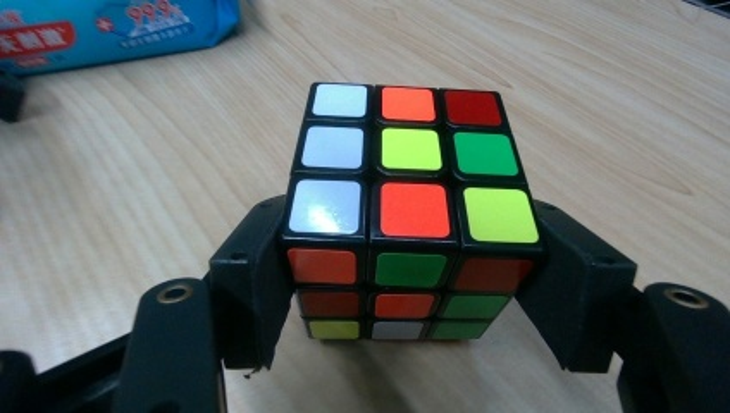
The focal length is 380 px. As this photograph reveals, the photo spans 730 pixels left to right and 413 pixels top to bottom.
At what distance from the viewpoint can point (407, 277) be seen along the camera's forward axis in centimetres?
7.5

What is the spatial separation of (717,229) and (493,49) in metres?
0.148

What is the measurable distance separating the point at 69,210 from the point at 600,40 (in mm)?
310

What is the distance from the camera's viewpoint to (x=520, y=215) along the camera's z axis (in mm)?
72

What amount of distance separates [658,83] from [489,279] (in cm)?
22.1

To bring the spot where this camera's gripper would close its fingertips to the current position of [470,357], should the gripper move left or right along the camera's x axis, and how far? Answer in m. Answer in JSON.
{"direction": "right", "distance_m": 0.026}

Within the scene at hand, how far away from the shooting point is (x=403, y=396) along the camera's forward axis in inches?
4.53

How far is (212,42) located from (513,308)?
213mm

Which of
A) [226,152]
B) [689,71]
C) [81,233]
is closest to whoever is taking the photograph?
[81,233]

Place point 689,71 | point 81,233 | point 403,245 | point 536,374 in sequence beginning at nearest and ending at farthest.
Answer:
point 403,245, point 536,374, point 81,233, point 689,71

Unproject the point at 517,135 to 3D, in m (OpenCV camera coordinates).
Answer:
(0.077, -0.036, 0.187)

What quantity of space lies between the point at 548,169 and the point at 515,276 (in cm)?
11.8

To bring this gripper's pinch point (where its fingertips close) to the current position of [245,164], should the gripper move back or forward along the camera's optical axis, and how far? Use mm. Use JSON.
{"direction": "forward", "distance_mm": 57}

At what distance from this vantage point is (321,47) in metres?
0.226

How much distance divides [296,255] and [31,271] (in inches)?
5.01

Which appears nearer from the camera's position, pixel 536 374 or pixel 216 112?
pixel 536 374

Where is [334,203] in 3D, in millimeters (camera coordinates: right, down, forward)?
(-6, 0, 72)

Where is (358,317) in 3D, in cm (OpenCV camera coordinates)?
(-0.1, 2.7, 9.2)

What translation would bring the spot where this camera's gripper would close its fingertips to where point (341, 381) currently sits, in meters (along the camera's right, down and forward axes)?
(-0.016, 0.049, 0.005)

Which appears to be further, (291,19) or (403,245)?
(291,19)

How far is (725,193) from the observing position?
0.169 metres

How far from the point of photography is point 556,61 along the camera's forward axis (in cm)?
22.7

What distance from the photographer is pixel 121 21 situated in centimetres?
19.0

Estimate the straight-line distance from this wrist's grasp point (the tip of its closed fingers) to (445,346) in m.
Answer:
0.046

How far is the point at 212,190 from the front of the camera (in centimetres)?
16.0

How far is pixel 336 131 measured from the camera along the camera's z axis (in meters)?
0.083

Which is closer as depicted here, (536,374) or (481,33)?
(536,374)
